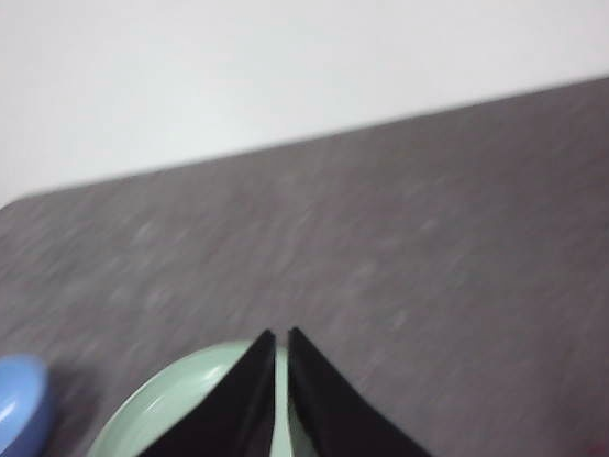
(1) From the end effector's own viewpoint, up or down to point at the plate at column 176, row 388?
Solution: down
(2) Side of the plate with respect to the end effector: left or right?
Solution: left
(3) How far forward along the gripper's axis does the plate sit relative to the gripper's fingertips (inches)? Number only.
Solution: 9.8
